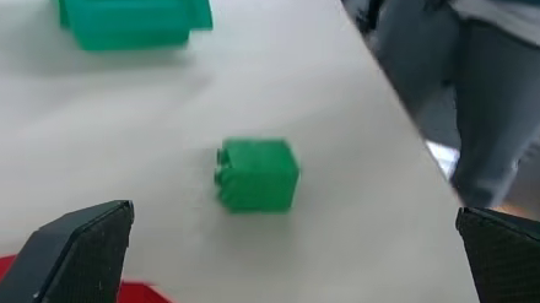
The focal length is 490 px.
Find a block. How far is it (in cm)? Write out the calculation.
Location: (258, 174)
Opposite edges: (214, 175), (298, 175)
Size in pixels = 298 − 214 = 84 px
True size ≈ 4.8 cm
Depth = focal length × true size / size in pixels = 490 × 4.8 / 84 = 28.0 cm
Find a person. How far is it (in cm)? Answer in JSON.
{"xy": [507, 30], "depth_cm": 81.2}
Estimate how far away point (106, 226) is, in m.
0.087
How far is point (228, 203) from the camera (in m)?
0.274
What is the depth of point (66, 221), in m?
0.084
